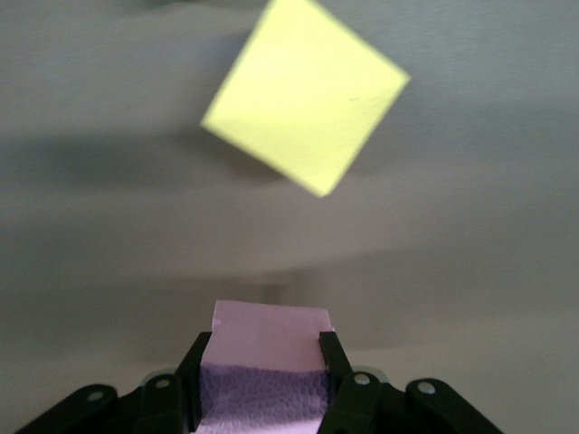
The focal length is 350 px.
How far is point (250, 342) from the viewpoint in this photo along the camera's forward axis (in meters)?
0.144

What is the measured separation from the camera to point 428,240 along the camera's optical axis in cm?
22.9

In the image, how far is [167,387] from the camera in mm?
110

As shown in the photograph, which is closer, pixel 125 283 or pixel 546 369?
pixel 125 283

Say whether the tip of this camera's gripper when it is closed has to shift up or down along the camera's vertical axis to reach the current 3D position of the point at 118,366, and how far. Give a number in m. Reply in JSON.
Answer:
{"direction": "down", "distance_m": 0.044}

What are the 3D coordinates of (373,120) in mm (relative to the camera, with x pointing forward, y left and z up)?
(142, -33, 40)

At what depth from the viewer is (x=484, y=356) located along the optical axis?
0.868ft

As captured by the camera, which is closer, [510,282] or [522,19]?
[522,19]

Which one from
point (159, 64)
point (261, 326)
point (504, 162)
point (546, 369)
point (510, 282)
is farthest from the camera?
point (546, 369)

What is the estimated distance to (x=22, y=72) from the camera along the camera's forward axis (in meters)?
0.180

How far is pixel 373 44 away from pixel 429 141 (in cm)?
6.4

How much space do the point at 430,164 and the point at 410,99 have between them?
0.133ft

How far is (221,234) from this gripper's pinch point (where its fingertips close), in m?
0.080

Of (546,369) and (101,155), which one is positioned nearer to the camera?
(101,155)

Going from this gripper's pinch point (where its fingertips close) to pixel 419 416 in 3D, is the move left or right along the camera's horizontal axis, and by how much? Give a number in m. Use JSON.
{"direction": "right", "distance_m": 0.047}

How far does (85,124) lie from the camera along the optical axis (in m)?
0.191

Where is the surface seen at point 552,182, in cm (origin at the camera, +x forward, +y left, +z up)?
(22.2, -16.7, 2.3)

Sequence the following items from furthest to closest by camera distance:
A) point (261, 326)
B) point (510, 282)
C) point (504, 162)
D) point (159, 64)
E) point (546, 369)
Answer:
point (546, 369), point (510, 282), point (504, 162), point (159, 64), point (261, 326)

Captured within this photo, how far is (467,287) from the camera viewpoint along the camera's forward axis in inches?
9.58

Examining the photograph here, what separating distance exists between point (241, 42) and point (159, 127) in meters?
0.064

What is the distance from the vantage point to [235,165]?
0.669 ft

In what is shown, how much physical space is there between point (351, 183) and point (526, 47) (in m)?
0.122

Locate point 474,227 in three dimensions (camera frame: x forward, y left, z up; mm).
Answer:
(228, -120, -6)

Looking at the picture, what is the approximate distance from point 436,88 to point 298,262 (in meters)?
0.132

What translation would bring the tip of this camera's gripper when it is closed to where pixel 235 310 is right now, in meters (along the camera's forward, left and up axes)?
(0.008, 0.017, 0.014)

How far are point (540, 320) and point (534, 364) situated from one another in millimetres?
41

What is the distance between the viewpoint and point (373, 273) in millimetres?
234
